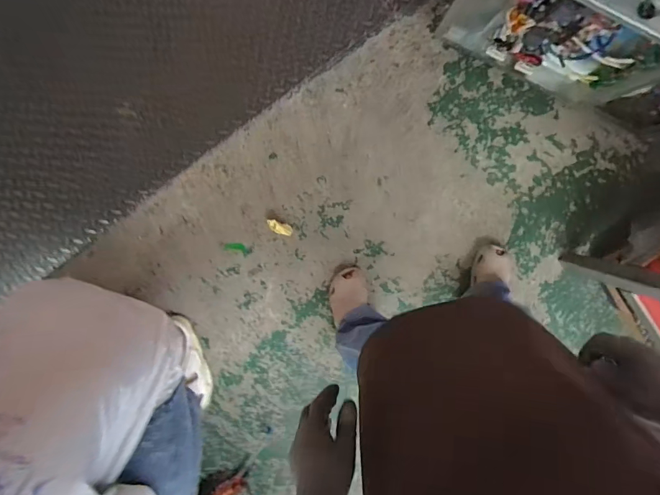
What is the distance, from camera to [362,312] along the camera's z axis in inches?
40.18

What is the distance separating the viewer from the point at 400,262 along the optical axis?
1.08 metres

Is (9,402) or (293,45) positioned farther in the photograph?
(293,45)

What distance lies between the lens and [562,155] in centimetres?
103.9

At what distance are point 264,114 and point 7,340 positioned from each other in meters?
0.74

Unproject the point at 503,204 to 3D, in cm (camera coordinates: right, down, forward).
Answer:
(47.4, -11.7, 106.2)

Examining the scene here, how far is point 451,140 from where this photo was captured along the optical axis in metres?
1.04

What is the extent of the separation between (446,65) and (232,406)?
1093 millimetres

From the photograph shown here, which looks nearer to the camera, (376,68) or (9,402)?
(9,402)

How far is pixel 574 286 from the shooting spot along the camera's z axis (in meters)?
1.08

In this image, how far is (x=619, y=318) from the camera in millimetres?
1080

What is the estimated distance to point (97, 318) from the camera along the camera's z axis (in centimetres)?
78.4

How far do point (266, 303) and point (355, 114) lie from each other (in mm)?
570

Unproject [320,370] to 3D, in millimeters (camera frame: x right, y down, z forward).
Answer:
(-26, 352, 1108)

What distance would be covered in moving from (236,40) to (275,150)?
0.30 m

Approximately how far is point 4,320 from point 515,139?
1.13 m

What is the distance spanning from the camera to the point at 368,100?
3.367ft

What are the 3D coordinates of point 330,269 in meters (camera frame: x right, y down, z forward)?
(0.003, 0.062, 1.084)

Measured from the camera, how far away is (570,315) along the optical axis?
109.3 cm

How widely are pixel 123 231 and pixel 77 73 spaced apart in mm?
410

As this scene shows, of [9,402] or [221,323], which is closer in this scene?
[9,402]
